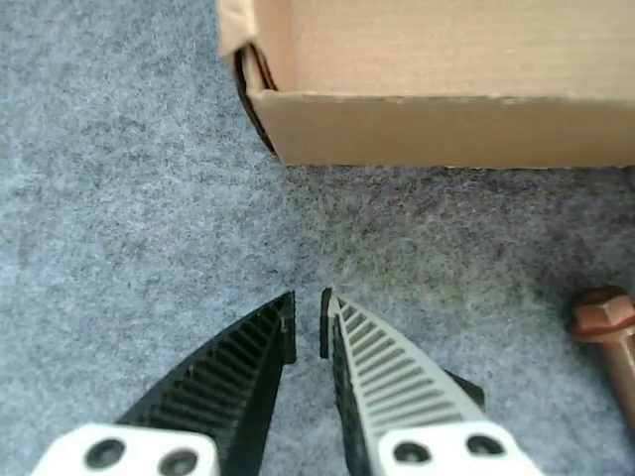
Could you estimate how far point 252,241 is from the camera (cm)? -> 12.6
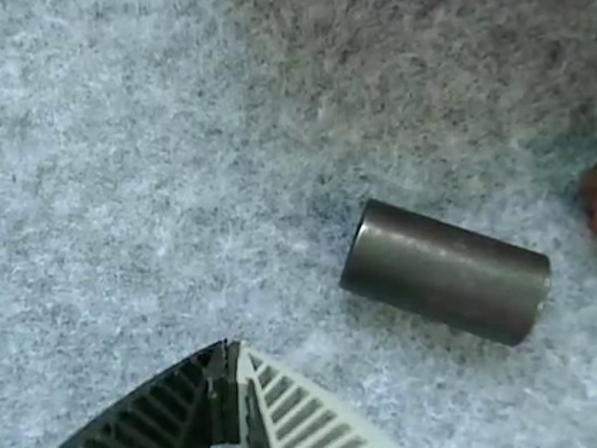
Could you estimate how far point 257,111 is from the camera (cm)? -> 12.3
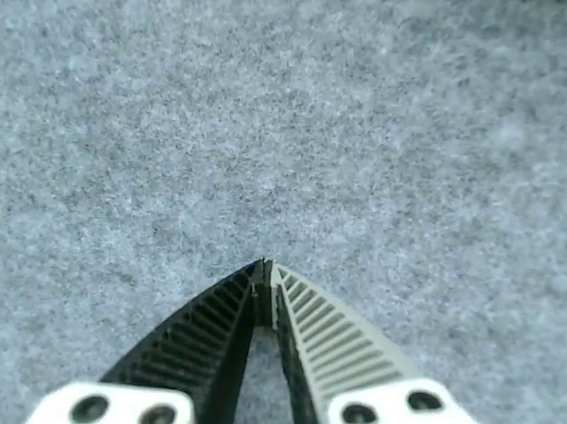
Could you estimate how far point 119,189 is from the camera (cm)? -> 13.5
